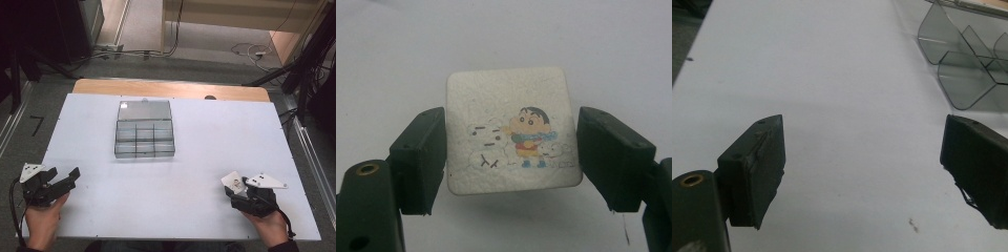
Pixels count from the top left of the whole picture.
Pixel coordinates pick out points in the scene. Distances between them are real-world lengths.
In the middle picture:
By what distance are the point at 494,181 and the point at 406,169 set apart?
0.032 meters

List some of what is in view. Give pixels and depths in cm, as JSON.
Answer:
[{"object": "white square tile", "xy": [511, 137], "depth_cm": 8.8}]

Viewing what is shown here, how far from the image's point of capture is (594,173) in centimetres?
8.3

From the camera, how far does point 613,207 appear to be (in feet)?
0.246

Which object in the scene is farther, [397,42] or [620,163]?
[397,42]

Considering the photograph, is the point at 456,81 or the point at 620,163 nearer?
the point at 620,163

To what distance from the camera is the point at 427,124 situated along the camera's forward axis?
0.079 metres

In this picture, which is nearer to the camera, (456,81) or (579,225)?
(456,81)

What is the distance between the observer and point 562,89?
0.096 meters

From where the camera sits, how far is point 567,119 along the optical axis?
0.092 metres

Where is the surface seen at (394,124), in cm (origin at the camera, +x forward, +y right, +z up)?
(14.5, -7.1, 0.1)

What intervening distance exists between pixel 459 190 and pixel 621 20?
8.07 inches

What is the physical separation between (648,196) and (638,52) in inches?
6.12

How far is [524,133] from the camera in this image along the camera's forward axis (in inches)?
3.50

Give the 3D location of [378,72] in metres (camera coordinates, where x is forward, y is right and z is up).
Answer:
(0.164, -0.093, 0.039)

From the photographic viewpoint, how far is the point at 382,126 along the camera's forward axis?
14.4 centimetres

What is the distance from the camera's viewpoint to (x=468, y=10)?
7.93 inches

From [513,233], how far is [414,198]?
71 millimetres
